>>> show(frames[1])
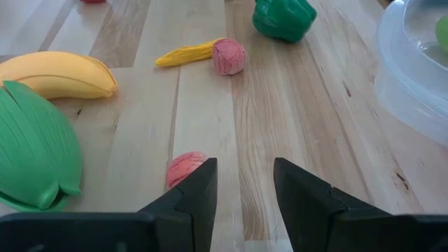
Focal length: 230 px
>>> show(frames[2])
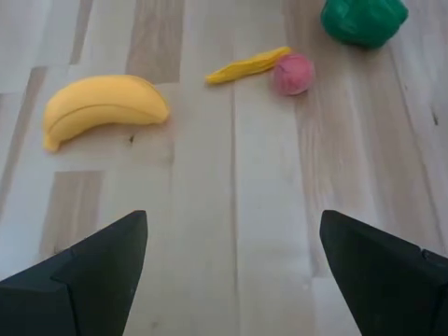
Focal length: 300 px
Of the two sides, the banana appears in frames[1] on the left.
